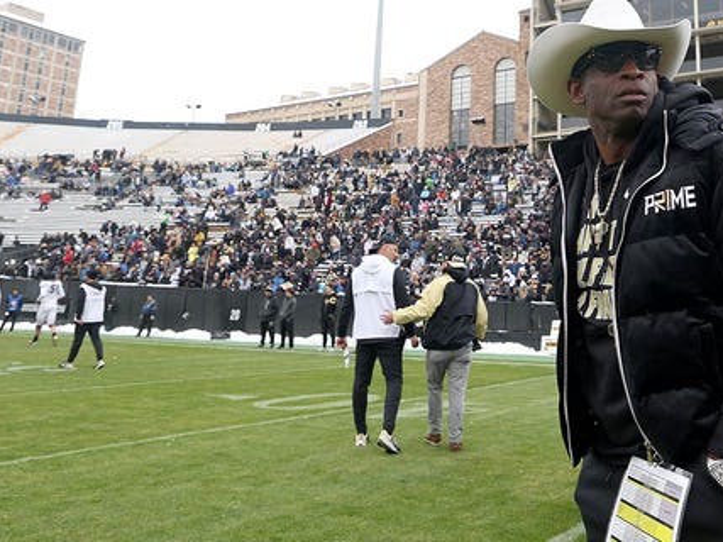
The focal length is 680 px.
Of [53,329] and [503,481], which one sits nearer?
[503,481]

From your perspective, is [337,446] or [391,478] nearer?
[391,478]

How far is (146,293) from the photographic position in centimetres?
2688

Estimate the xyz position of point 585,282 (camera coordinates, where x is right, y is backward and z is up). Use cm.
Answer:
(70, -210, -3)

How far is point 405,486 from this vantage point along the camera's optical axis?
209 inches

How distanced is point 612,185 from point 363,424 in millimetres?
5242

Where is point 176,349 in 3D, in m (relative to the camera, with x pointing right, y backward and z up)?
(-5.09, -19.26, -2.18)

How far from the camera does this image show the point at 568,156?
237 cm

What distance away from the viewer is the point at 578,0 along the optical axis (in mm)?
47486

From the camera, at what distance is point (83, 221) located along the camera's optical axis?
42.3m

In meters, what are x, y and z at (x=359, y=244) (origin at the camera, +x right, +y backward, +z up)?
(-0.05, -29.66, 1.14)

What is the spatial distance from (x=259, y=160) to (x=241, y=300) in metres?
27.2

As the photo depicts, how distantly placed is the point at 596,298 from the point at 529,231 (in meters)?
25.9

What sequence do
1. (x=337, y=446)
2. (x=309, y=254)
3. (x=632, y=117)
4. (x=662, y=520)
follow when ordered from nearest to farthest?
1. (x=662, y=520)
2. (x=632, y=117)
3. (x=337, y=446)
4. (x=309, y=254)

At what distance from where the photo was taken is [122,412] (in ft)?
28.8

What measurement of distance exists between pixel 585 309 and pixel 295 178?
41.8 metres

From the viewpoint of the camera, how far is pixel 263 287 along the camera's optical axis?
1017 inches

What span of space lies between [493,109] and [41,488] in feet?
184

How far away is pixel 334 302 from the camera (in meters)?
21.0

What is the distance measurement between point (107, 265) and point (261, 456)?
2769cm

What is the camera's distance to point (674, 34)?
209 centimetres

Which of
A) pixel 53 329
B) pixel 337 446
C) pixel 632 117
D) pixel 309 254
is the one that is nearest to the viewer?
pixel 632 117

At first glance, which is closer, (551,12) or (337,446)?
(337,446)
